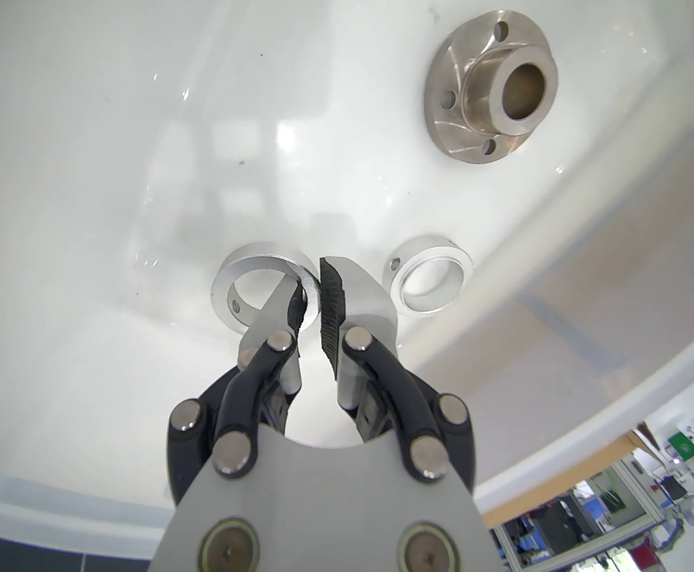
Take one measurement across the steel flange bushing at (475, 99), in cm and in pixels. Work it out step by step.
Actual size ≈ 6.1 cm
Edge pixels: (433, 142), (543, 32)
Size in pixels = √((543 - 433)² + (142 - 32)²) = 156 px
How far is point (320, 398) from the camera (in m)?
0.216
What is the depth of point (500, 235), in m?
0.151
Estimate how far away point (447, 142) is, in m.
0.112
